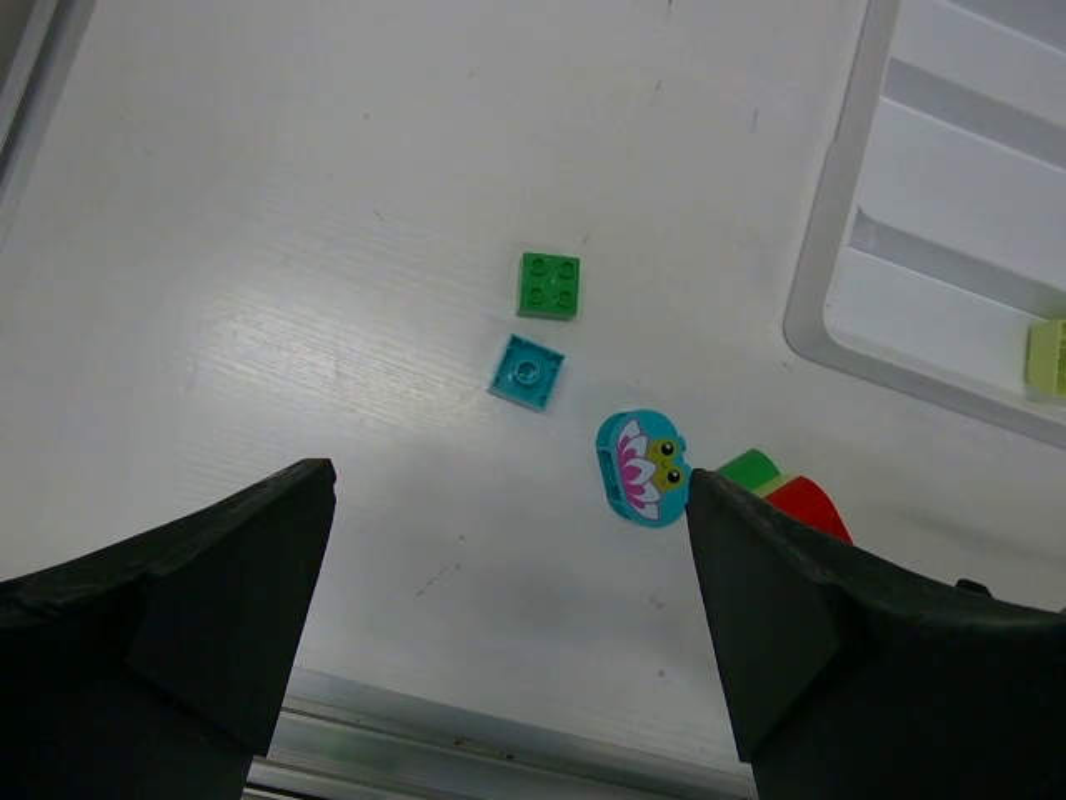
The tray @ (x=826, y=317) is the target. Which way does the teal brick @ (x=527, y=370) have to move in the image to reach it, right or left? right
which direction does the green brick @ (x=552, y=285) need to be dragged to reach the tray @ (x=826, y=317), right or left? right
Fingers open to 1 cm. Is the green brick @ (x=552, y=285) too wide for them? Return a boolean. True
